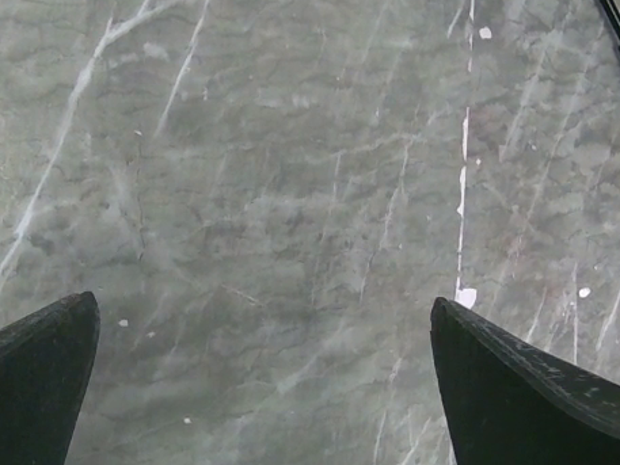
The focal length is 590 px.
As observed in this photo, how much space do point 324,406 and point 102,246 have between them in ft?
0.365

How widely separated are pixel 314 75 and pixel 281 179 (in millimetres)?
45

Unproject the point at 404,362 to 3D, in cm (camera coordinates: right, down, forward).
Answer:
(4.2, 5.8, 26.1)

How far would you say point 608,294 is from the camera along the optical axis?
12.56 inches

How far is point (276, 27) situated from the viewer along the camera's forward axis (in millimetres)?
233

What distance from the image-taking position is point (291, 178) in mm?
236

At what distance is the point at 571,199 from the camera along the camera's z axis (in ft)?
1.007

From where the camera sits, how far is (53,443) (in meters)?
0.119

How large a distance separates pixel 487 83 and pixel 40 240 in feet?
0.686

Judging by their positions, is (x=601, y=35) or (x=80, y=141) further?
(x=601, y=35)

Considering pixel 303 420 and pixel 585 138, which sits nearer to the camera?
pixel 303 420

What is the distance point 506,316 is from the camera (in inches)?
11.31

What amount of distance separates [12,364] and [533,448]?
0.089 metres

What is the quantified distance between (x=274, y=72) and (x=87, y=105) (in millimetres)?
73

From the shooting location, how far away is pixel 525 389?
9.4cm

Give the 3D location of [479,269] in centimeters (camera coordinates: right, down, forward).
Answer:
(8.0, 1.7, 27.9)

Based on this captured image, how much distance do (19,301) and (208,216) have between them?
7.2 cm

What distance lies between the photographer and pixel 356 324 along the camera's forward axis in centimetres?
24.9

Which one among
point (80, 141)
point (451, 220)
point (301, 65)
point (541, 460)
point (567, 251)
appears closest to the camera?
point (541, 460)

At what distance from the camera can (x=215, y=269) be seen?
222mm

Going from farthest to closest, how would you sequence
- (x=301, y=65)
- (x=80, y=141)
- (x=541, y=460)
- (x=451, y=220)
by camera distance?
(x=451, y=220) > (x=301, y=65) > (x=80, y=141) > (x=541, y=460)

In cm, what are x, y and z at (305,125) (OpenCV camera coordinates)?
(-0.2, -4.3, 23.8)

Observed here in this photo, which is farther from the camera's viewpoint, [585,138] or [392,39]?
[585,138]
